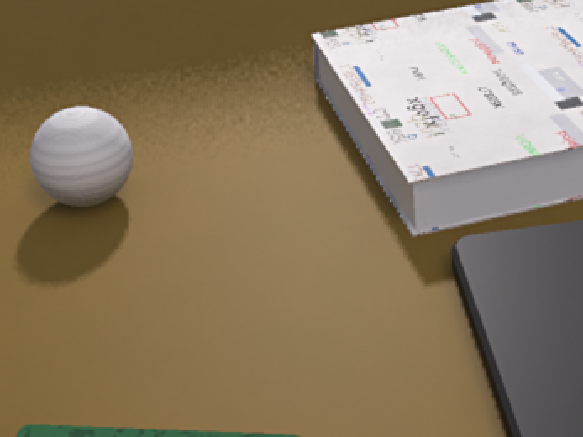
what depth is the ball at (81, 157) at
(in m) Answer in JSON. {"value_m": 0.552}
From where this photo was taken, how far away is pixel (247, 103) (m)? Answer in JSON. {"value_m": 0.650}
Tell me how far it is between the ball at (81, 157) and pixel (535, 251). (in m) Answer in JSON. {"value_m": 0.192}
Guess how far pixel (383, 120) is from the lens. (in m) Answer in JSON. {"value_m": 0.566}
